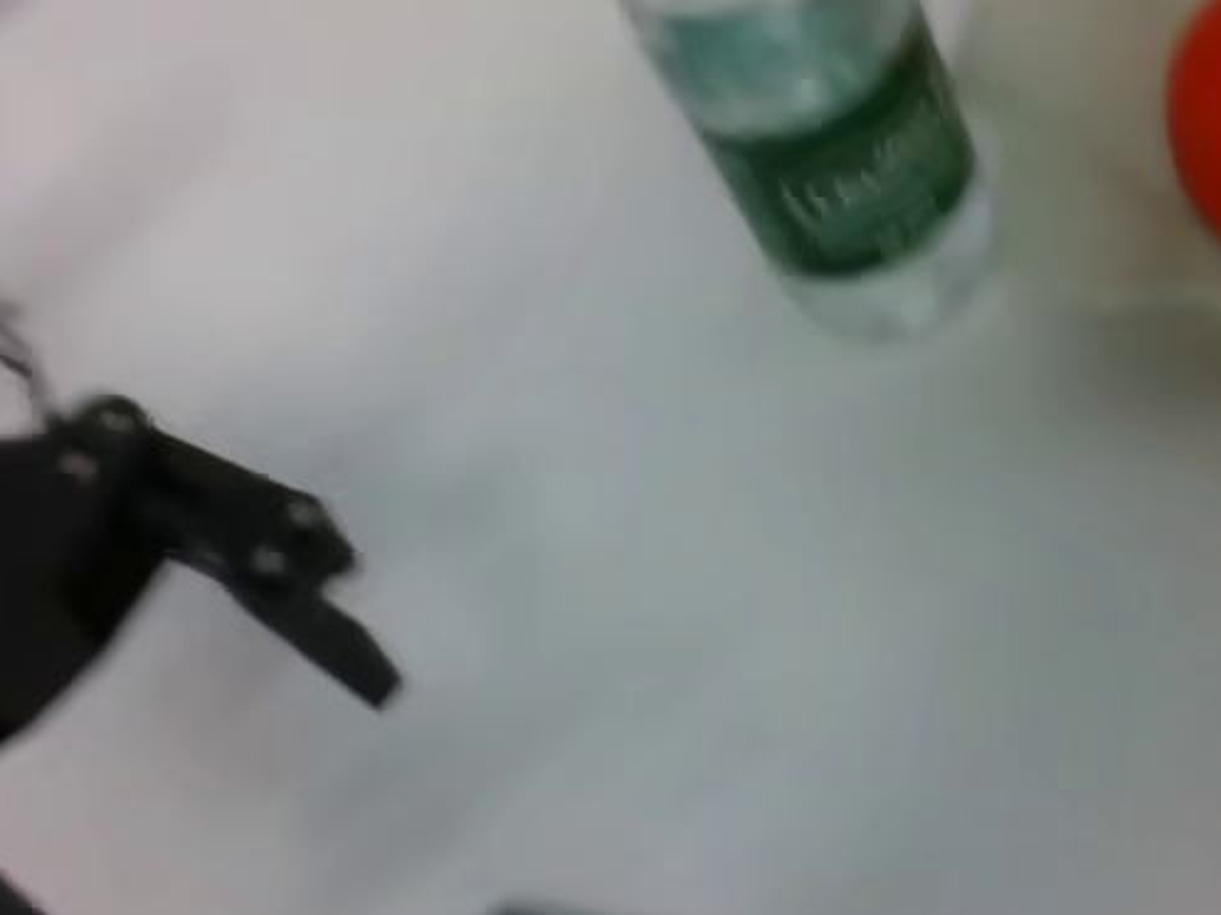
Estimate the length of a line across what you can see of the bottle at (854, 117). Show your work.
Actual size: about 5.7 cm
Edge pixels: (730, 193), (944, 64)
Size in pixels = sqrt((944 - 730)^2 + (193 - 64)^2) = 250 px
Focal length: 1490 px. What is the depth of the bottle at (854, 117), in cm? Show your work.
Distance = focal length * actual size / size in pixels = 1490 * 5.7 / 250 = 34.0 cm
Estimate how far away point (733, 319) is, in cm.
41.9
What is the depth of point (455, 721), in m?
0.386
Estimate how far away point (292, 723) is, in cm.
40.5
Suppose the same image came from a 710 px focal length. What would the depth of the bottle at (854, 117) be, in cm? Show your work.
Distance = focal length * actual size / size in pixels = 710 * 5.7 / 250 = 16.2 cm
